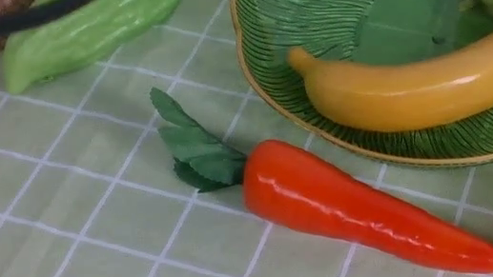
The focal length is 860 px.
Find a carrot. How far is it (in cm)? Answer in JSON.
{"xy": [303, 194], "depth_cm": 44.6}
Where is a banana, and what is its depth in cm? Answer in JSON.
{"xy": [409, 97], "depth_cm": 46.7}
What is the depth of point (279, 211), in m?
0.452
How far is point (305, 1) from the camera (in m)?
0.564
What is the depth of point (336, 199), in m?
0.446
